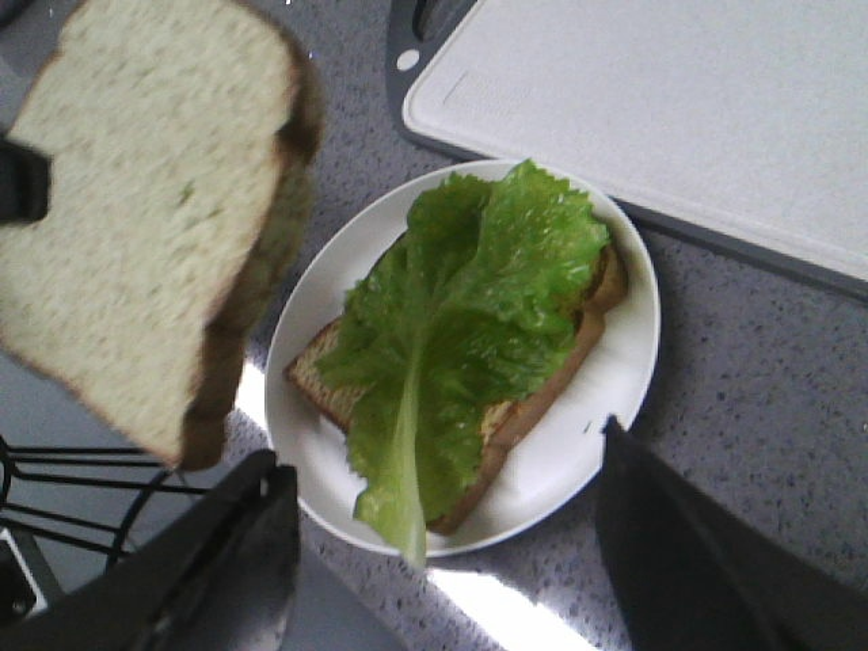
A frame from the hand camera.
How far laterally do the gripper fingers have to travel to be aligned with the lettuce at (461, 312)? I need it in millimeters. Estimate: 8 mm right.
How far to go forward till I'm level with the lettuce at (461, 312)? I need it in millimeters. 139 mm ahead.
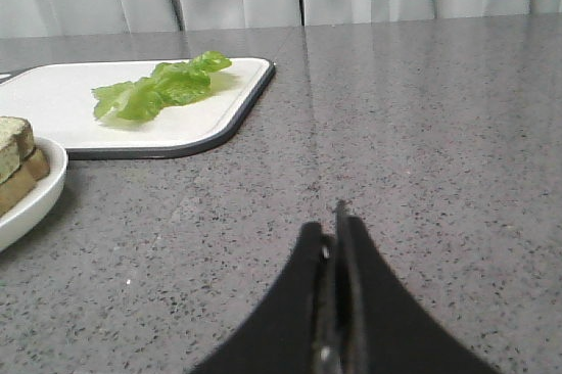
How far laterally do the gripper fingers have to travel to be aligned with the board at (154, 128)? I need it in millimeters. Estimate: 148 mm left.
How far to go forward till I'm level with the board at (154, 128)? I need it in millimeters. 298 mm ahead.
